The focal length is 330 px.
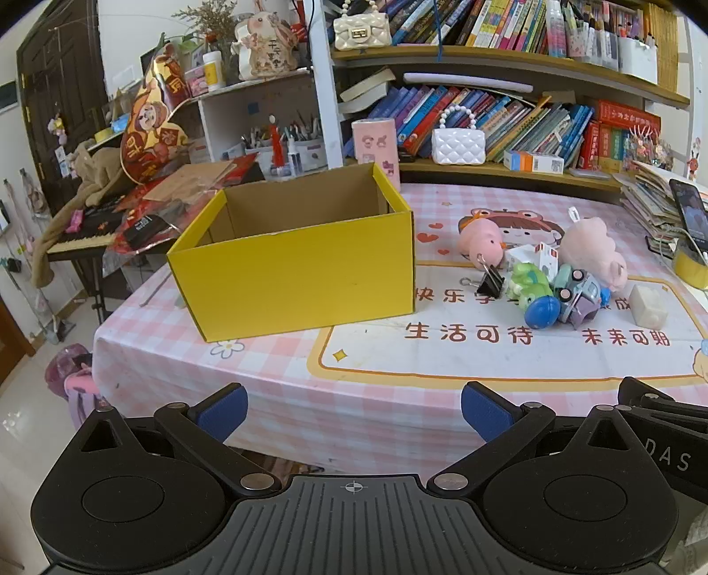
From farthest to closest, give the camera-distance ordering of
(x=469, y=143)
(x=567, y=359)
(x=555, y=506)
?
(x=469, y=143) → (x=567, y=359) → (x=555, y=506)

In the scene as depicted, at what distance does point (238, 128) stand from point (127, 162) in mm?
382

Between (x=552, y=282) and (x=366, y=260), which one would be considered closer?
(x=366, y=260)

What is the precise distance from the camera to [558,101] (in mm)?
586

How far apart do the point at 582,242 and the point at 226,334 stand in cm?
43.9

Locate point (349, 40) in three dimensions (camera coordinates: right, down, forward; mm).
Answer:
(-15, -579, 554)

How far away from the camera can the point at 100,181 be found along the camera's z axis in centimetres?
90.0

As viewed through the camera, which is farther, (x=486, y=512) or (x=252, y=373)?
(x=252, y=373)

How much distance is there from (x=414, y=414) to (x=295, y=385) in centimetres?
11.0

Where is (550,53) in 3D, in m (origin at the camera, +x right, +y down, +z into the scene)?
(0.436, -0.566, 0.483)

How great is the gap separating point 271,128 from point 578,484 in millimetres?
861

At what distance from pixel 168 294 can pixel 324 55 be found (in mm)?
593

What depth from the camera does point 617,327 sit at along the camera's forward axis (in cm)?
29.4

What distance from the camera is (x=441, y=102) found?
661mm

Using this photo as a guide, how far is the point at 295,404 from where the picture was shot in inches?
11.92

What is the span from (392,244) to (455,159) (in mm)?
506

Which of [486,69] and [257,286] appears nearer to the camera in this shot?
[257,286]

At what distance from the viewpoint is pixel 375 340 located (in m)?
0.328

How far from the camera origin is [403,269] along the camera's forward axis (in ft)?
1.046

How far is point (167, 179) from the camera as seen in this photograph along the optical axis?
815 mm

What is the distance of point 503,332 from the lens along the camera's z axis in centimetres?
31.6

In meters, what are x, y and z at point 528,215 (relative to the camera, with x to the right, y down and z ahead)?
(0.321, -0.168, 0.541)

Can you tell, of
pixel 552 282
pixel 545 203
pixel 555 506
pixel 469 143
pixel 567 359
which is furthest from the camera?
pixel 469 143
